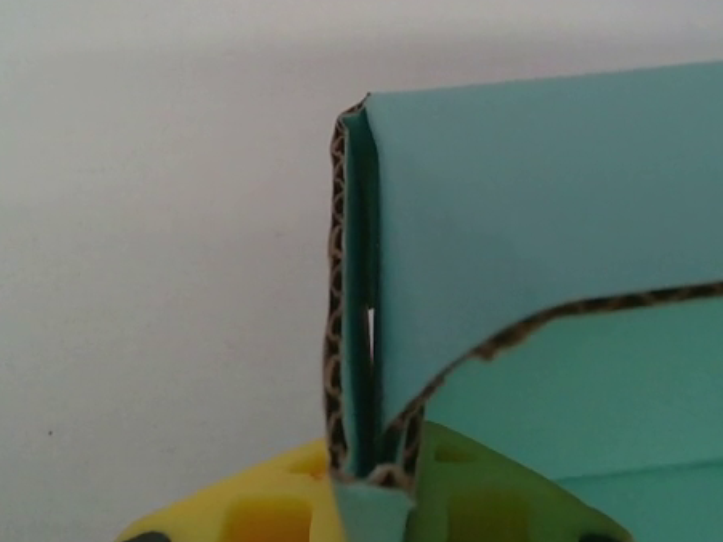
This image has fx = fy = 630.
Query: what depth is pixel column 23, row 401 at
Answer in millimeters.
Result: 168 millimetres
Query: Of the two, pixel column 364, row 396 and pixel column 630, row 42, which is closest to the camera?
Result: pixel column 364, row 396
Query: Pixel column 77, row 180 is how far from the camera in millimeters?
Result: 189 millimetres
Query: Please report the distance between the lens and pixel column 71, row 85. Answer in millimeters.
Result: 199 millimetres
